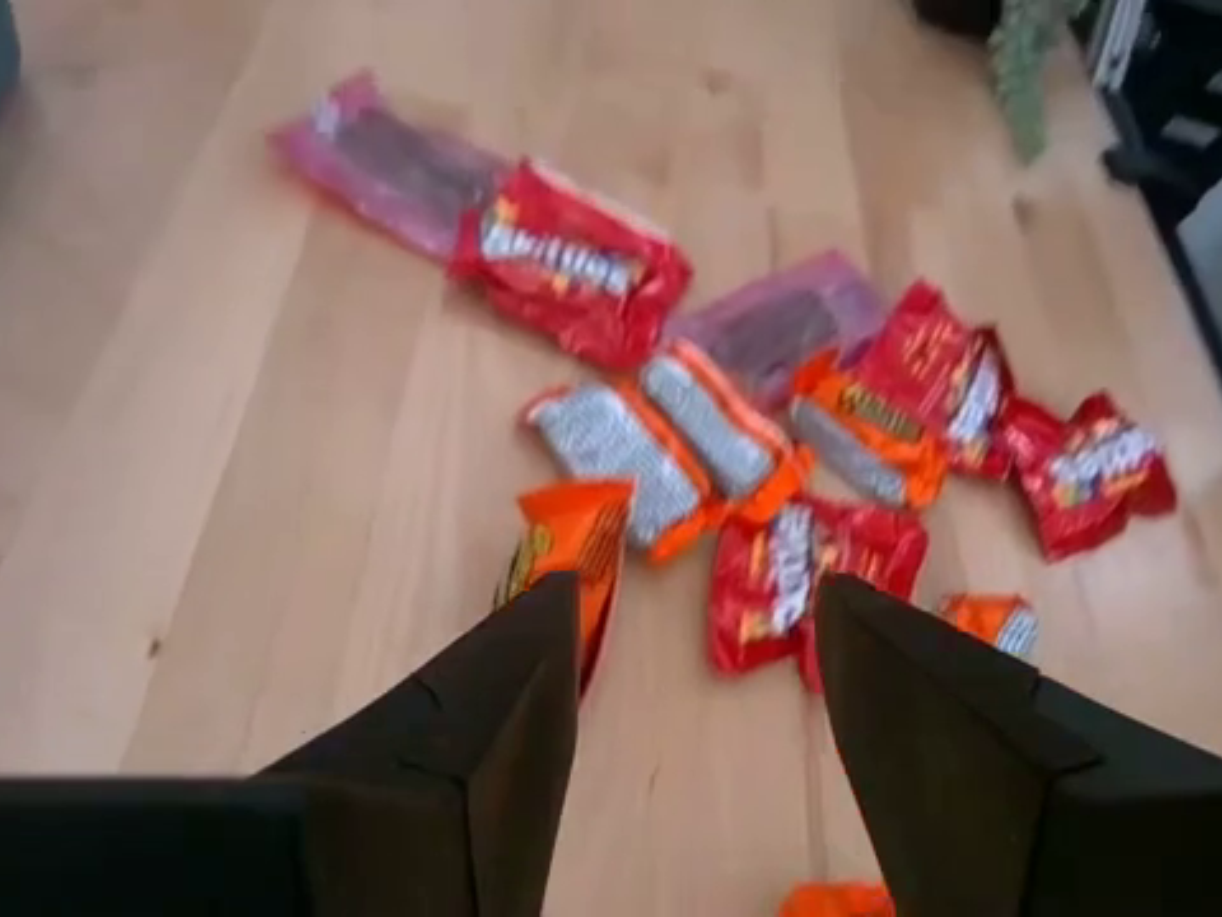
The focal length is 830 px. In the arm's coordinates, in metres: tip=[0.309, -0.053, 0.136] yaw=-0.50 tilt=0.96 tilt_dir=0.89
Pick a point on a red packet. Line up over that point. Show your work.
Red packet: pixel (584, 271)
Spot straight below the gripper: (547, 819)
Error right in the image ≈ 0.000 m
Error up in the image ≈ 0.194 m
Image right, in the arm's axes = (cos(yaw), sin(yaw)) = (cos(-0.50), sin(-0.50)) = (0.878, -0.479)
Image up, in the arm's axes = (-sin(yaw), cos(yaw)) = (0.479, 0.878)
Move = error right × image right + error up × image up = 0.000 × (0.878, -0.479) + 0.194 × (0.479, 0.878) = (0.093, 0.170) m
Goal = tip + move = (0.309, -0.053) + (0.093, 0.170) = (0.402, 0.117) m
Distance to move = √(0.093² + 0.170²) = 0.194 m
Lined up before the move (within 0.02 m)? 0.194 ≥ 0.02, so no
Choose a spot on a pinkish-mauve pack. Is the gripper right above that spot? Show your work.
Pinkish-mauve pack: pixel (408, 174)
Spot straight below the gripper: (547, 819)
Error right in the image ≈ -0.073 m
Error up in the image ≈ 0.235 m
Image right, in the arm's axes = (cos(yaw), sin(yaw)) = (cos(-0.50), sin(-0.50)) = (0.878, -0.479)
Image up, in the arm's axes = (-sin(yaw), cos(yaw)) = (0.479, 0.878)
Move = error right × image right + error up × image up = -0.073 × (0.878, -0.479) + 0.235 × (0.479, 0.878) = (0.048, 0.241) m
Goal = tip + move = (0.309, -0.053) + (0.048, 0.241) = (0.357, 0.188) m
Distance to move = √(0.048² + 0.241²) = 0.246 m
Lined up (within 0.02 m)? 0.246 ≥ 0.02, so no
